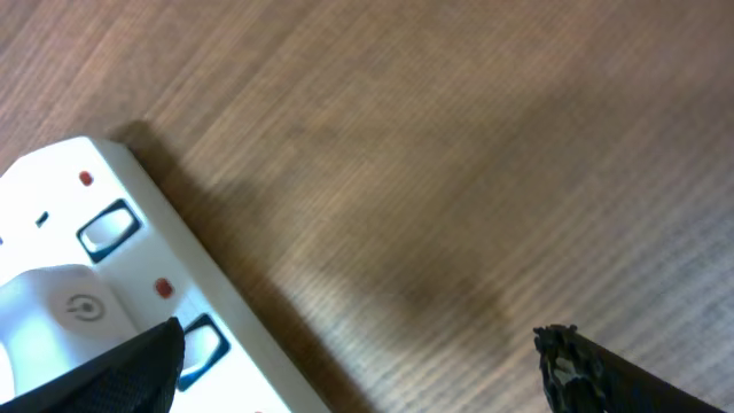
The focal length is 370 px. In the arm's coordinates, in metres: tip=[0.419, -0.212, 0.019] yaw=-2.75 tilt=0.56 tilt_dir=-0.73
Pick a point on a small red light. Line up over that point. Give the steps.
Small red light: at (164, 288)
Spot straight below the gripper: (386, 316)
Gap right in the picture ≈ -0.073 m
Gap up in the picture ≈ 0.009 m
Picture right, in the arm's axes = (cos(yaw), sin(yaw)) = (cos(-2.75), sin(-2.75)) = (-0.924, -0.382)
Picture up, in the arm's axes = (-sin(yaw), cos(yaw)) = (0.382, -0.924)
Move = gap right × picture right + gap up × picture up = -0.073 × (-0.924, -0.382) + 0.009 × (0.382, -0.924) = (0.071, 0.020) m
Goal = tip + move = (0.419, -0.212) + (0.071, 0.020) = (0.490, -0.192) m
Distance to move = √(0.071² + 0.020²) = 0.074 m
Already lined up (within 0.02 m)? 0.074 ≥ 0.02, so no
